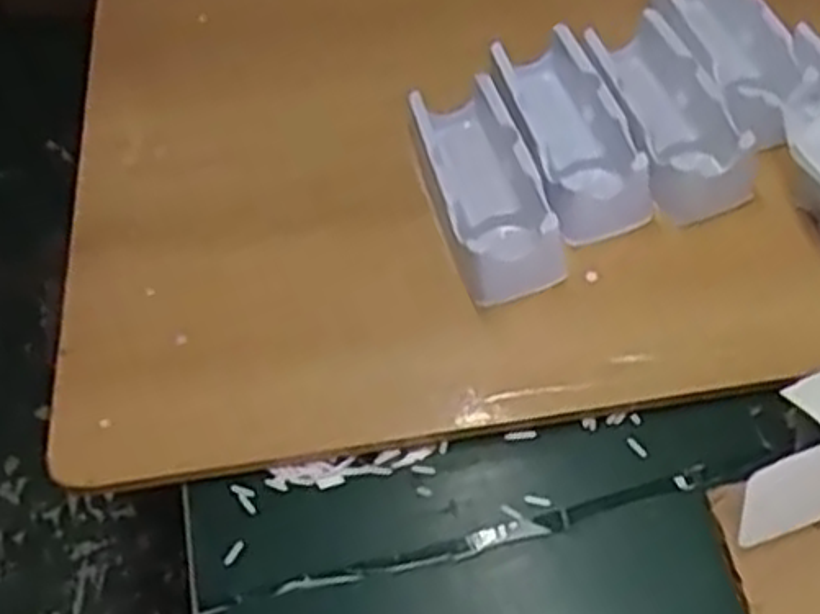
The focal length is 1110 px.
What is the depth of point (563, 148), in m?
0.779
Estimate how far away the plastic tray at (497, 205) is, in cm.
78.2
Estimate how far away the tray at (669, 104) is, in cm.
81.9
